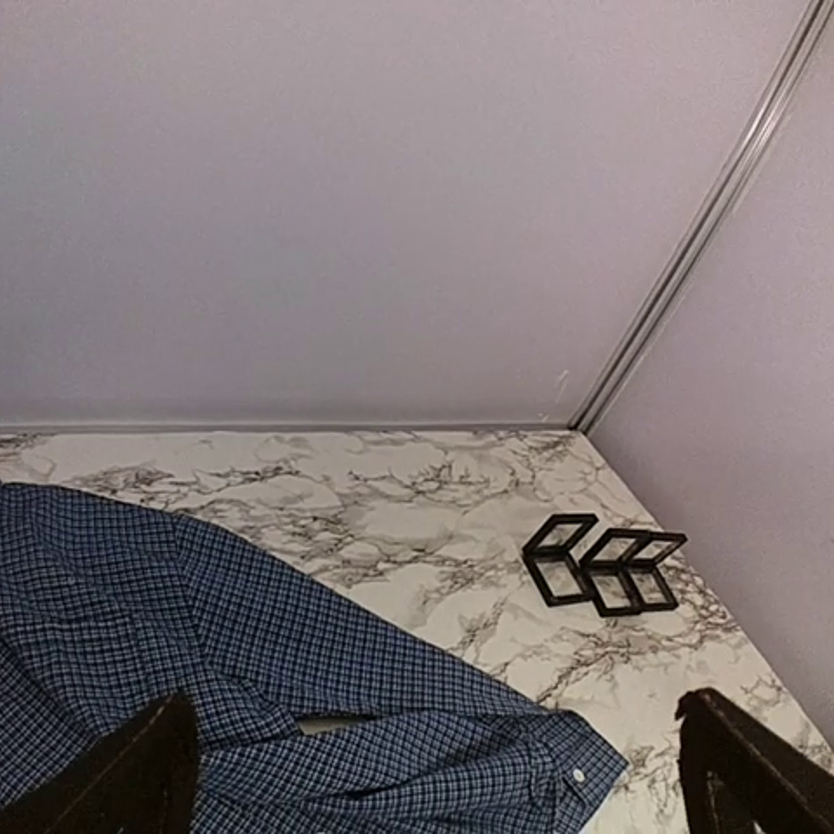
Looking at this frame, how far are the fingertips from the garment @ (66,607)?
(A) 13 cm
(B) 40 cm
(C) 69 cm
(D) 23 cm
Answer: (B)
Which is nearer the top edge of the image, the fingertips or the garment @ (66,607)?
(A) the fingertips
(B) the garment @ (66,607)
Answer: (B)
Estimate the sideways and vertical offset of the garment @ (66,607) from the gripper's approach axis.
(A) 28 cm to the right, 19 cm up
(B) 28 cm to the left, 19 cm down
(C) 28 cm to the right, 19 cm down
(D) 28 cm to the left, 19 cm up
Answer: (B)
